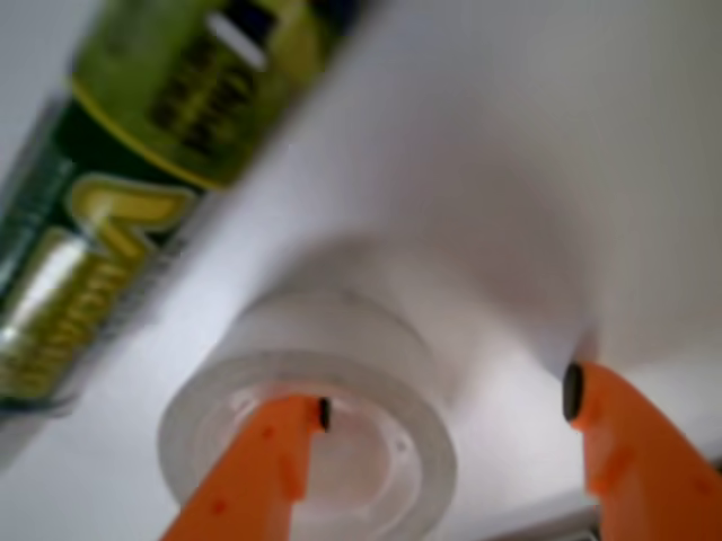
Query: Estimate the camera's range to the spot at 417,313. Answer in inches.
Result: 2.5 inches
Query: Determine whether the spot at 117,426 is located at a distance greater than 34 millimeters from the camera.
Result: yes
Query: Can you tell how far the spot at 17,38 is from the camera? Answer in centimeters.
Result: 5.0 centimeters
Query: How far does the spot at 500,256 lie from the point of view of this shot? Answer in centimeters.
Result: 5.8 centimeters
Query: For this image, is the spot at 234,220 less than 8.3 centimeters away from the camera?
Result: yes
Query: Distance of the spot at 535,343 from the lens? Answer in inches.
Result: 2.5 inches
